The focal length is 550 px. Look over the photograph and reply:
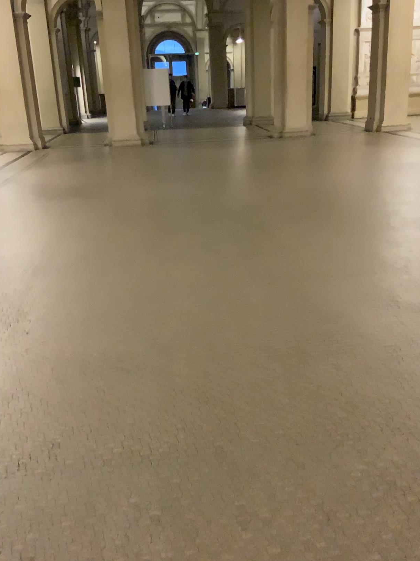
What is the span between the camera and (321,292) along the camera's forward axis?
3980mm

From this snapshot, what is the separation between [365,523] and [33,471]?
1317mm

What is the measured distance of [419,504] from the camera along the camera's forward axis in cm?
202

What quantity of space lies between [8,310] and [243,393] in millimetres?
2011

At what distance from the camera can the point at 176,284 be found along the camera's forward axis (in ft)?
14.0

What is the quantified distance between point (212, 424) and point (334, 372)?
2.51 ft

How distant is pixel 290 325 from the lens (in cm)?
349

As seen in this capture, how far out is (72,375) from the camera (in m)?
3.03

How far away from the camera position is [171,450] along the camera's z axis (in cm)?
238

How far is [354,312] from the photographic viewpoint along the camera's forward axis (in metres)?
3.62

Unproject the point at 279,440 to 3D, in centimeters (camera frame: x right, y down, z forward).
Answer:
(30, 69, 240)

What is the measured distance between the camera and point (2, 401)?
282 centimetres

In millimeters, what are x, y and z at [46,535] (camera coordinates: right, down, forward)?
(-573, 896, 1974)

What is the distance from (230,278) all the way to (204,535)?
2551 millimetres

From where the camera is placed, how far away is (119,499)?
2120 millimetres

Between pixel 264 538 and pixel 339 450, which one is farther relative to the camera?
pixel 339 450

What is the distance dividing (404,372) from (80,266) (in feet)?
9.55

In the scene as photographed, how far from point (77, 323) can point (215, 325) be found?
0.92 m

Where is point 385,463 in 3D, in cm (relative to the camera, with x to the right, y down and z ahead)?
(71, 74, 223)
